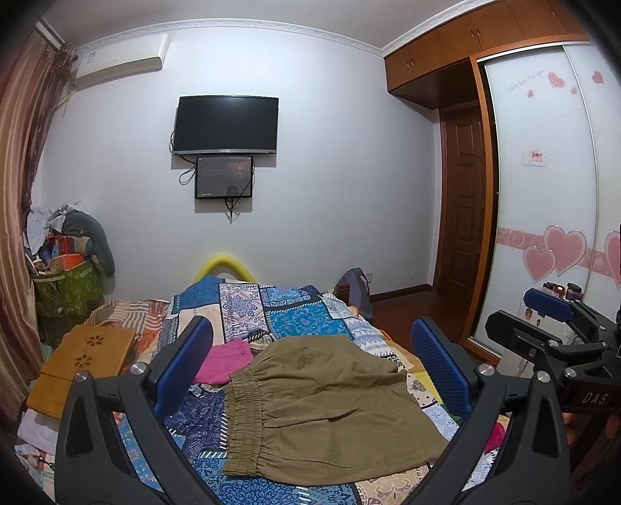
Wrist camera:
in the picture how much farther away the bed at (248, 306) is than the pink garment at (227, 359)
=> Approximately 243 millimetres
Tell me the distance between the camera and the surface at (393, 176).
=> Approximately 2038 millimetres
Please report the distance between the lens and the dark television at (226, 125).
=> Approximately 1400 millimetres
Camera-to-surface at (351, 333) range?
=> Approximately 718 millimetres
